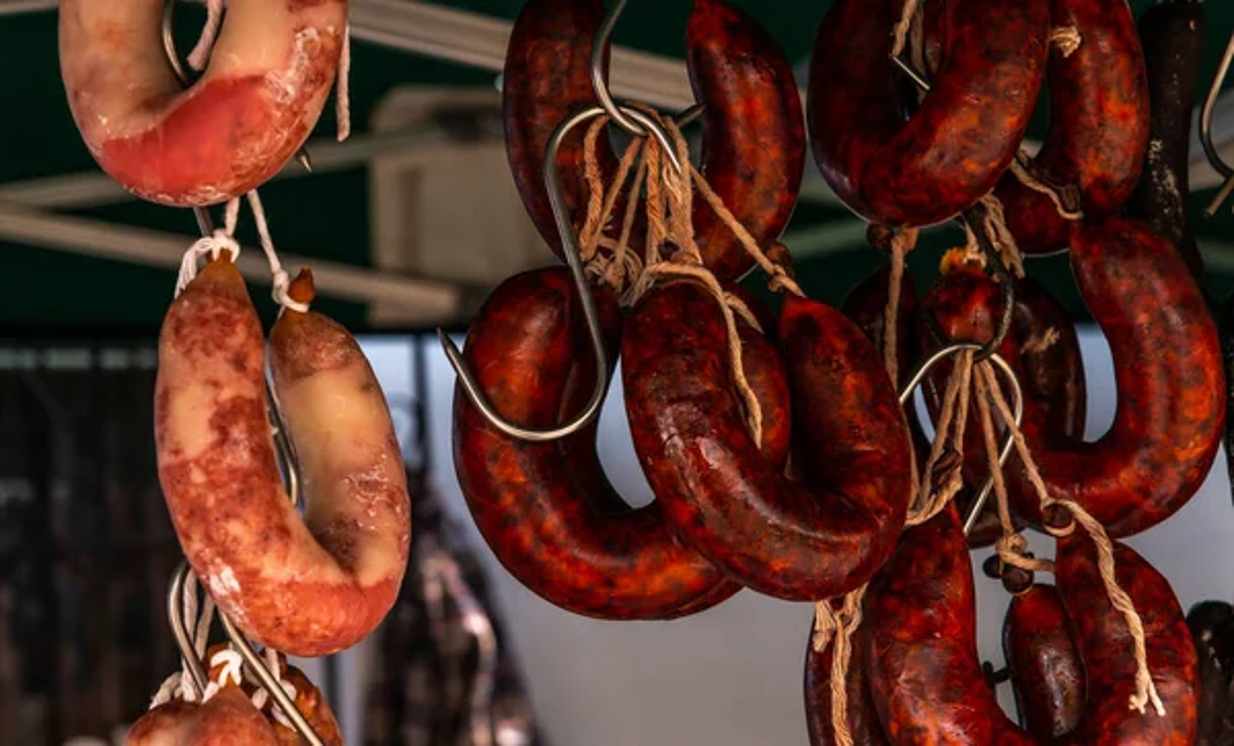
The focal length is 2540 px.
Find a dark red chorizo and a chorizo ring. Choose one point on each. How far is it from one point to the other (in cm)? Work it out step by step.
Dark red chorizo: pixel (550, 481), depth ≈ 108.9 cm
Chorizo ring: pixel (245, 483), depth ≈ 95.4 cm
Gap in the image plane ≈ 11.1 cm
Depth gap = 108.9 - 95.4 = 13.5 cm
Straight-line distance = √(gap in the image plane² + depth gap²) = √(11.1² + 13.5²) = 17.5 cm
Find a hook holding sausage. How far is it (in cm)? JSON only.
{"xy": [578, 288], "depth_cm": 107.5}
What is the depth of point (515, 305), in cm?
108.5
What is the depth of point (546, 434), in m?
1.066
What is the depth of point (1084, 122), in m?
1.217
